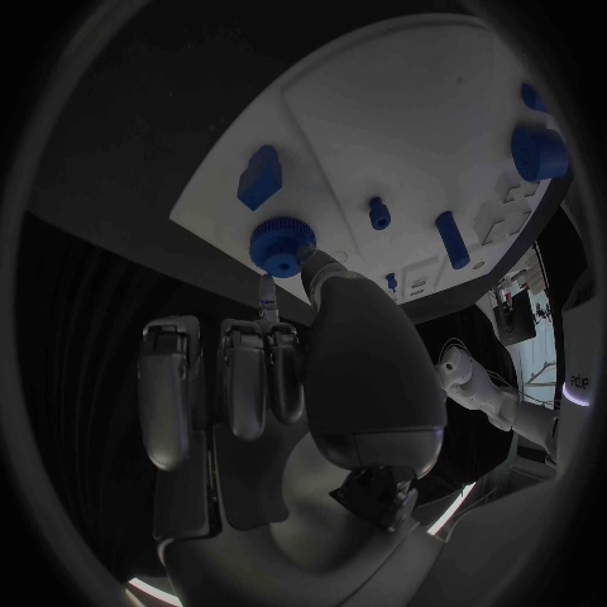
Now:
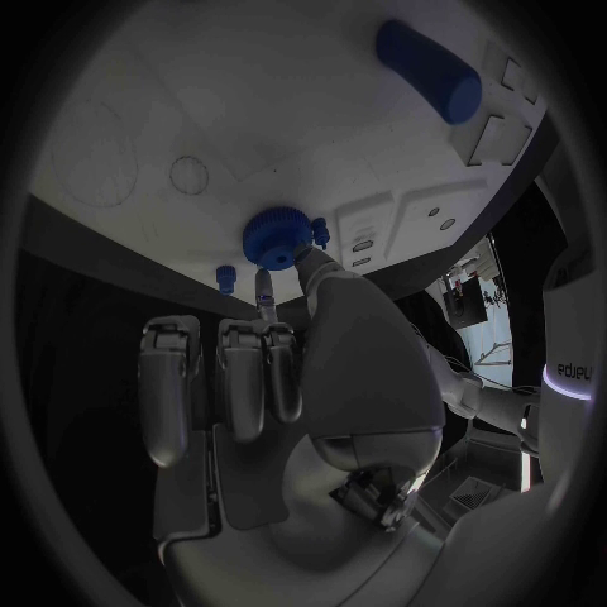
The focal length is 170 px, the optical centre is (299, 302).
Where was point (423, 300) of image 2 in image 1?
[473, 316]
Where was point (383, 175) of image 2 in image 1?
[433, 249]
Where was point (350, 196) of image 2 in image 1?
[414, 261]
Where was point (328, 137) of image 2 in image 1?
[408, 249]
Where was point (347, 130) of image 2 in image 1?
[417, 247]
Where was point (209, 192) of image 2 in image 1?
[343, 263]
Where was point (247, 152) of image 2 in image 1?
[374, 256]
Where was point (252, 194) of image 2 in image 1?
[364, 264]
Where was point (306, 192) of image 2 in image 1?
[391, 262]
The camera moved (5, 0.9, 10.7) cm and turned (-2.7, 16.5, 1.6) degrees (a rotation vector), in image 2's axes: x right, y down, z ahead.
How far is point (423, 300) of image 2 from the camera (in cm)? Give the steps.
In image 1: (473, 316)
Lens distortion: too large to triangulate
Estimated depth ≈ 122.6 cm
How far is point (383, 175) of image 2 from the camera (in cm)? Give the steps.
In image 1: (433, 249)
Lens distortion: too large to triangulate
Estimated depth ≈ 10.4 cm
